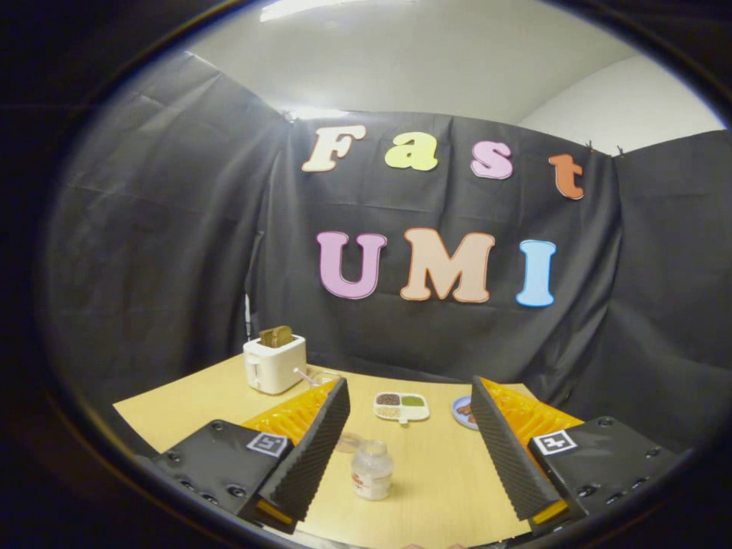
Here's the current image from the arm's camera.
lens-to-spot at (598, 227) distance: 27 inches
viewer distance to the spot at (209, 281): 36 inches
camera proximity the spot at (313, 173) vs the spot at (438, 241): the spot at (438, 241)
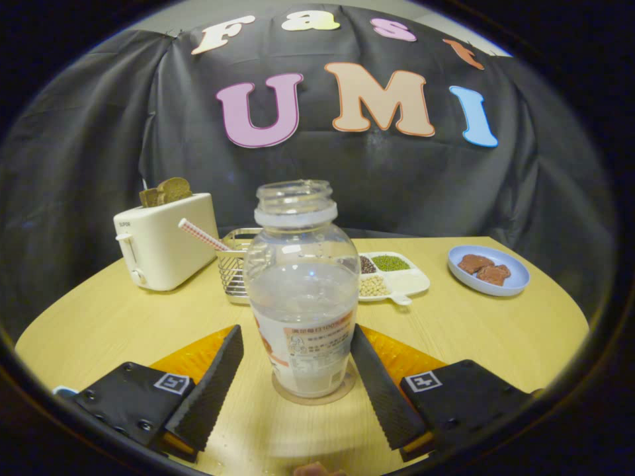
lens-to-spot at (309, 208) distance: 4 inches
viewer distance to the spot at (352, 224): 27 inches
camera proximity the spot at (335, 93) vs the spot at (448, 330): the spot at (448, 330)
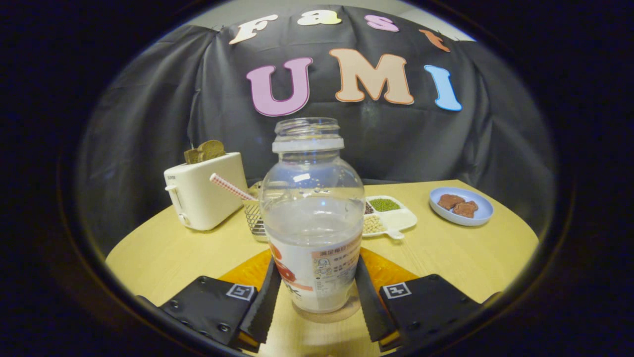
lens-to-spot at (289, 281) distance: 4 inches
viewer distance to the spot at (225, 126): 24 inches
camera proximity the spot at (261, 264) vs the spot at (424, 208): the spot at (261, 264)
